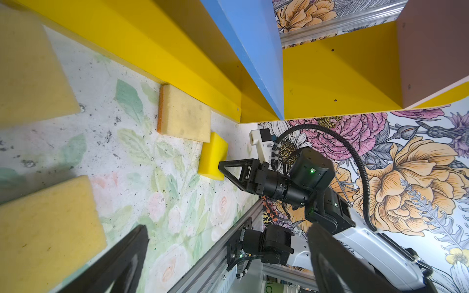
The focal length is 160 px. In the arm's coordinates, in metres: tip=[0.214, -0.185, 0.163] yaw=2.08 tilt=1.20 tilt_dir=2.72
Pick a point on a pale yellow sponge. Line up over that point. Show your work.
Pale yellow sponge: pixel (52, 237)
Going straight down, the gripper lands at: (93, 209)
Error right in the image ≈ -0.025 m
Error up in the image ≈ -0.015 m
Image right, in the arm's axes = (cos(yaw), sin(yaw)) = (cos(2.08), sin(2.08)) = (-0.487, 0.873)
Image up, in the arm's axes = (-sin(yaw), cos(yaw)) = (-0.873, -0.487)
Move = error right · image right + error up · image up = -0.025 · (-0.487, 0.873) + (-0.015) · (-0.873, -0.487) = (0.025, -0.015) m
Target = tip + move = (0.214, -0.185) + (0.025, -0.015) = (0.239, -0.200) m
Distance to move = √(0.025² + (-0.015)²) = 0.029 m
Already lined up (within 0.02 m)? 0.029 ≥ 0.02, so no
